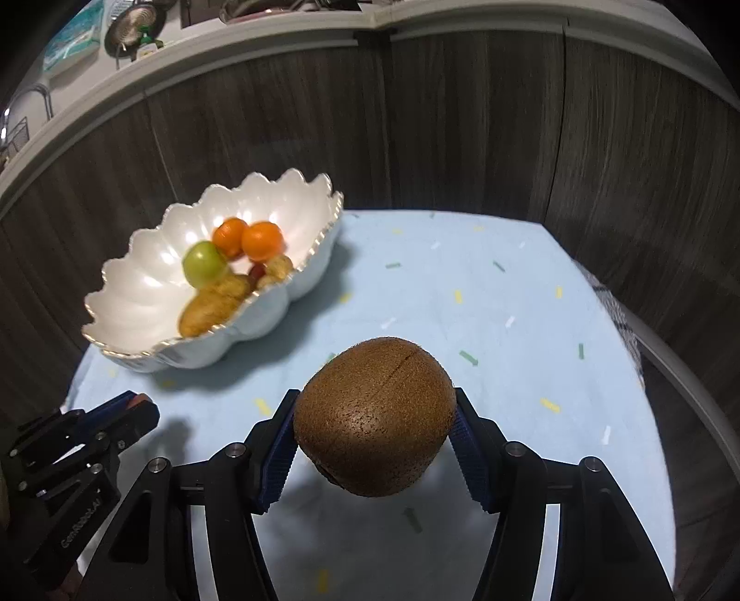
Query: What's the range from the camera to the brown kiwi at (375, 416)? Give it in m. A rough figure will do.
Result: 0.08 m
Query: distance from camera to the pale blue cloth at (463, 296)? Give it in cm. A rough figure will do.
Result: 23 cm
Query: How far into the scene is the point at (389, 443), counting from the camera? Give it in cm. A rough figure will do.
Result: 8 cm
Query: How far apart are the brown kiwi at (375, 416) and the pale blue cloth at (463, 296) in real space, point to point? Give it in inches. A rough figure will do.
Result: 7 in
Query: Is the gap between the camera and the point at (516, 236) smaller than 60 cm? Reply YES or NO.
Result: YES
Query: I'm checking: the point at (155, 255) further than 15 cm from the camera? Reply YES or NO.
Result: YES
